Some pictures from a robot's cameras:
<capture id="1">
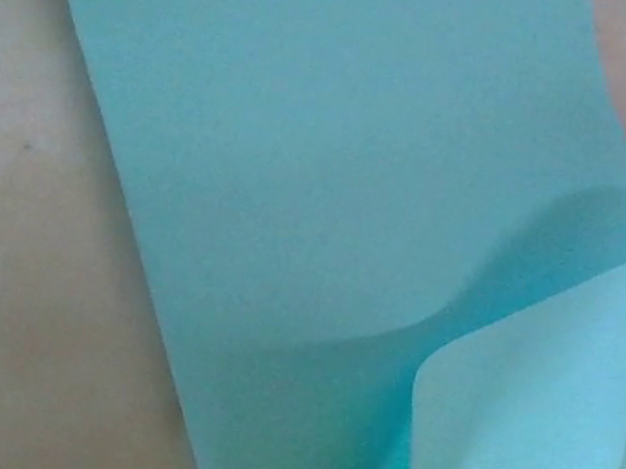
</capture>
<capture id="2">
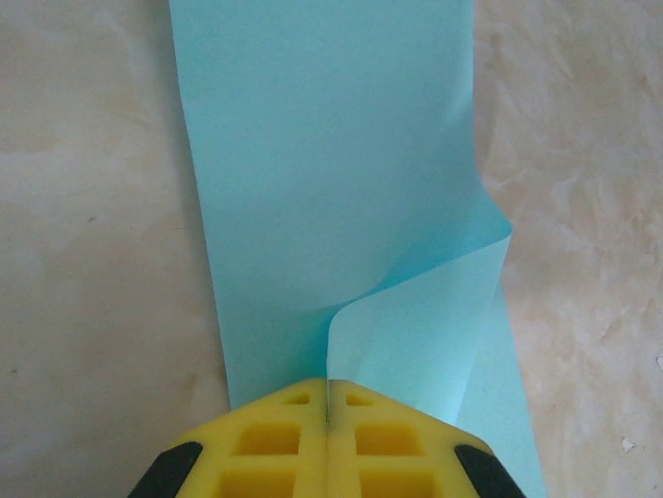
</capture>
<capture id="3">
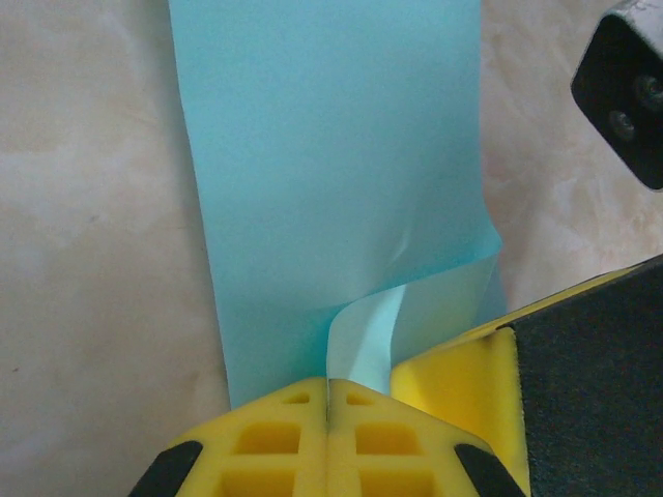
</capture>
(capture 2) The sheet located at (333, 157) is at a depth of 10.7 centimetres.
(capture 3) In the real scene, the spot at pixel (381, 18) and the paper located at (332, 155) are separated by 5.1 centimetres, point to point.
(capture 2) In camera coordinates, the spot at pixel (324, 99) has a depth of 10.8 centimetres.
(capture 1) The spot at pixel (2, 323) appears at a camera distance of 8.8 centimetres.
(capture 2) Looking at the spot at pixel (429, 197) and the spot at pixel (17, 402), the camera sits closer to the spot at pixel (17, 402).
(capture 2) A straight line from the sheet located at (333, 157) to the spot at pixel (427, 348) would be 5.9 centimetres long.
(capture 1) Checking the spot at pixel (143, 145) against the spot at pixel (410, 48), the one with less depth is the spot at pixel (143, 145).
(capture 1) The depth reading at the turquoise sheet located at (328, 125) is 11.1 centimetres.
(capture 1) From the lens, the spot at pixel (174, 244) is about 9.8 centimetres away.
